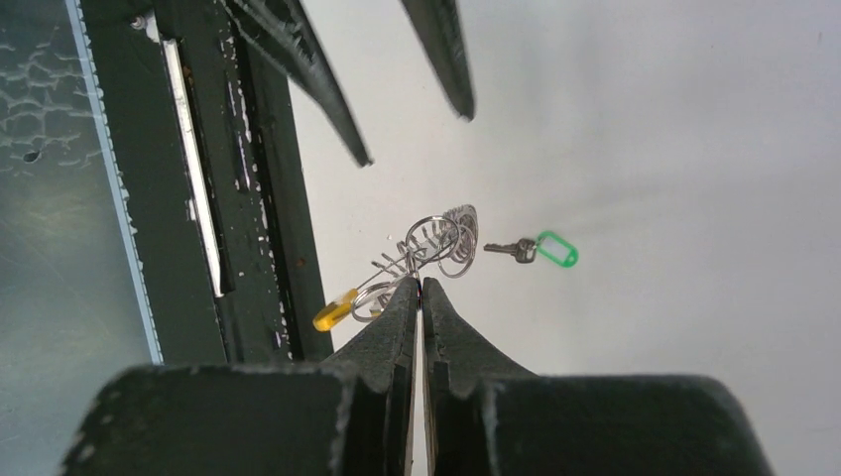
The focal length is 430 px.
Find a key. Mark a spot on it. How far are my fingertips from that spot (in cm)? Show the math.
Where the fingertips would meet: at (418, 287), depth: about 14.9 cm
Key: at (521, 250), depth: about 42.2 cm
Ahead = object depth - fingertip depth = 42.2 - 14.9 = 27.3 cm
Right of the fingertips: about 9.7 cm
Down from the fingertips: about -0.5 cm
Straight-line distance = sqrt(ahead^2 + right^2 + down^2) = sqrt(27.3^2 + 9.7^2 + (-0.5)^2) = 29.0 cm
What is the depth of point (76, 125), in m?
0.365
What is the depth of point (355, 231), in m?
0.404
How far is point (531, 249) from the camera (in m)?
0.423
